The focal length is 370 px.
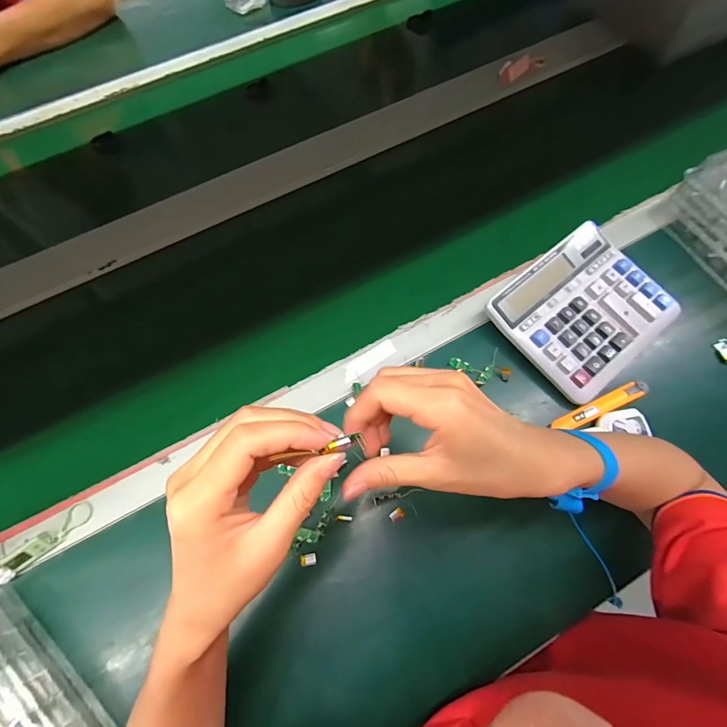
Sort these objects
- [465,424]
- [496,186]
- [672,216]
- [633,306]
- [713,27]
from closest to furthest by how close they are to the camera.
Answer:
[465,424] < [633,306] < [672,216] < [713,27] < [496,186]

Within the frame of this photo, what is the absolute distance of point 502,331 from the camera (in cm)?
43.8

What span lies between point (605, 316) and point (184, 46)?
3.369ft

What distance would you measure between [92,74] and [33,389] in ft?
2.248

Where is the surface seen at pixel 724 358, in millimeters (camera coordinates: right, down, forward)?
(422, -6, 431)

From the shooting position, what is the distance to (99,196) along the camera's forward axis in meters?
0.882

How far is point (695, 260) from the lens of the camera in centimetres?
48.7

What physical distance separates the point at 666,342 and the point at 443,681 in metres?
0.441

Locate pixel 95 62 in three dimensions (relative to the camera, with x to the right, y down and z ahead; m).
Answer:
(-0.575, -0.646, 0.791)

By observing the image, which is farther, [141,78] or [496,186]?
[496,186]

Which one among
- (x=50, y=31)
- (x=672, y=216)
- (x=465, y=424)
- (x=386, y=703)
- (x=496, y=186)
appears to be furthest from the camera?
(x=496, y=186)

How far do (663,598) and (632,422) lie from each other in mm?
173

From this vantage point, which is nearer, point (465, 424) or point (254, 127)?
point (465, 424)

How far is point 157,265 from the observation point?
86.4 cm

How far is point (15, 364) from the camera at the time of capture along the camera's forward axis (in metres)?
0.696

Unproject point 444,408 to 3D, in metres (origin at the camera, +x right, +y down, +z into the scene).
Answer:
(0.045, 0.024, 0.202)

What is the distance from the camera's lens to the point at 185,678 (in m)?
0.203

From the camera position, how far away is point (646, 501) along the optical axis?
0.316 meters

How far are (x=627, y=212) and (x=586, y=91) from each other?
42.0 cm

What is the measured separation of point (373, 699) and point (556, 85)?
108.4 centimetres

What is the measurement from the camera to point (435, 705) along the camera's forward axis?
12.89 inches

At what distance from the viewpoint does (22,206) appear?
829mm

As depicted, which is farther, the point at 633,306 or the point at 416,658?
the point at 633,306
